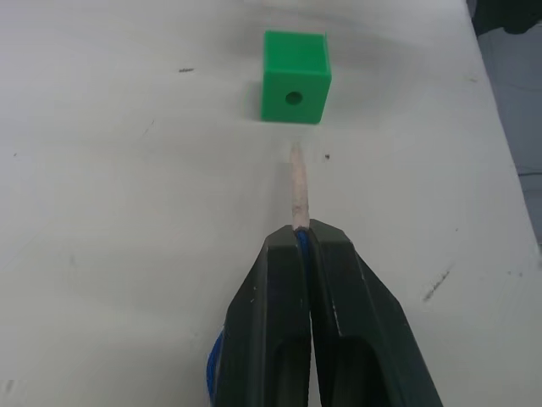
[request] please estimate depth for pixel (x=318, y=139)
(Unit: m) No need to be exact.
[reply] Looking through the camera, pixel (x=318, y=139) is about 0.16 meters away.
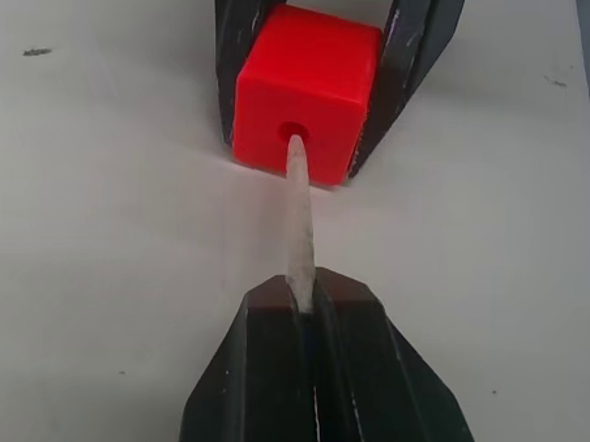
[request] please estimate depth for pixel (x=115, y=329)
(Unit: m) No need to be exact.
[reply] Looking through the camera, pixel (x=115, y=329) is about 0.11 meters away.
